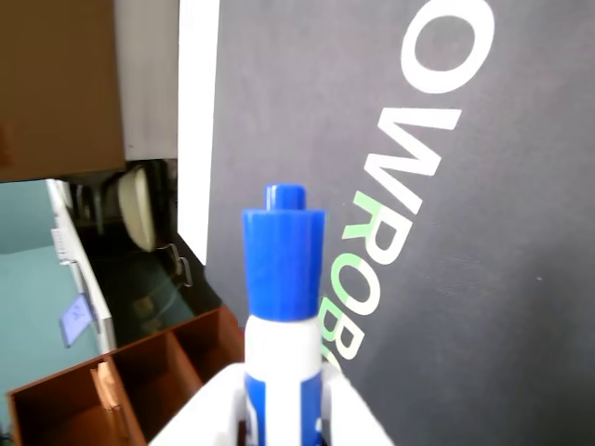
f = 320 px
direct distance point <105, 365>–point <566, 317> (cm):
169.0
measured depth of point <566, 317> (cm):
12.0
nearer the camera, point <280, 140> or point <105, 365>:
point <280, 140>
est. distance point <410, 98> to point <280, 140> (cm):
10.0
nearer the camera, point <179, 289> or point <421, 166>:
point <421, 166>
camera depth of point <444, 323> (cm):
15.9
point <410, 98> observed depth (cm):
15.0
